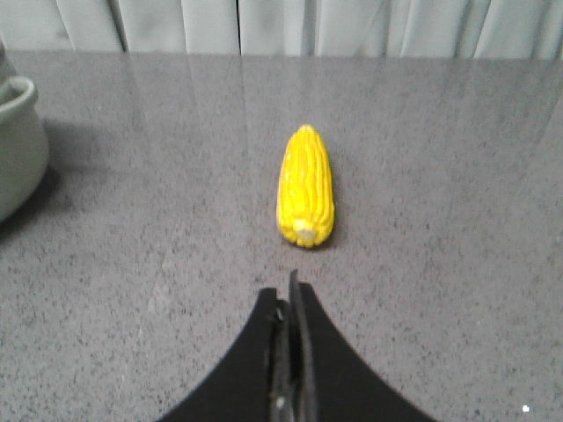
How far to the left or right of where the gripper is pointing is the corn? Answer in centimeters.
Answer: 1.8 cm right
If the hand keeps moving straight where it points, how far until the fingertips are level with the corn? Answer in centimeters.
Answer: About 24.2 cm
